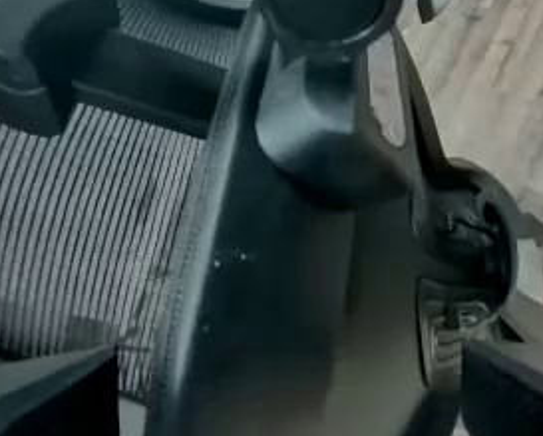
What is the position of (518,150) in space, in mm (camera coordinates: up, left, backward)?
(218, -818, -797)

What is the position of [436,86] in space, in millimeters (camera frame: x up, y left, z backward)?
(575, -720, -1128)

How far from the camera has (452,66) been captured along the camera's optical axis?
42.23 inches

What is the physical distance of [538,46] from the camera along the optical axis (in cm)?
75.8

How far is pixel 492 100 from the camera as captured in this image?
0.902 meters

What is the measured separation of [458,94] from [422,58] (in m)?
0.326

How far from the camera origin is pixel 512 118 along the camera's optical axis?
82.9 centimetres

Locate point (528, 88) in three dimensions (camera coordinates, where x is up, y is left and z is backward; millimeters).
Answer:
(450, -900, -787)

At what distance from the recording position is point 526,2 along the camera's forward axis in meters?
0.797

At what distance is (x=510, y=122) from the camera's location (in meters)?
0.832

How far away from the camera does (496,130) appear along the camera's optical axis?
87.4 centimetres

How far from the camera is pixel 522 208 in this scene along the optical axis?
2.495 ft

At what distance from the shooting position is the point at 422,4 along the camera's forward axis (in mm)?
114
